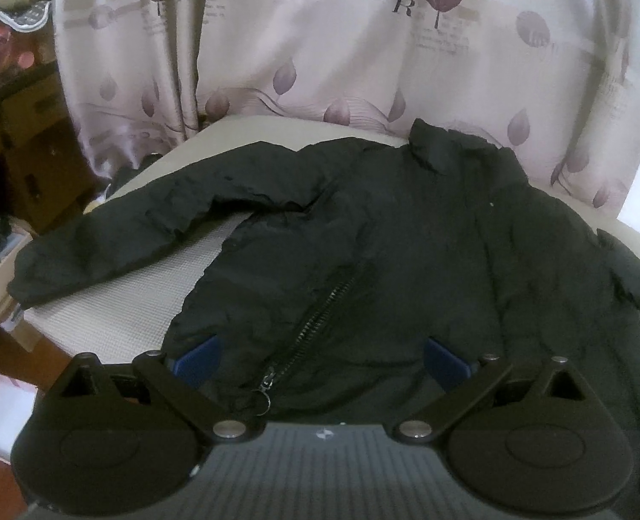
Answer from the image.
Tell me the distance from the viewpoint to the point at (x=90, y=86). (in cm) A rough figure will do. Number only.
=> 61
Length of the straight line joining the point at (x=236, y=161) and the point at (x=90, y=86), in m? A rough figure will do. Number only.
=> 0.66
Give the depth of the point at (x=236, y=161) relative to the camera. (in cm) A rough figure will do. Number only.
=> 41
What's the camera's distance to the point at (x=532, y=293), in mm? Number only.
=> 341
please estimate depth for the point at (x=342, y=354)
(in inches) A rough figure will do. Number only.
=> 9
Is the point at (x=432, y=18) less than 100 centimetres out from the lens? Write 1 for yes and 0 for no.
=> 1
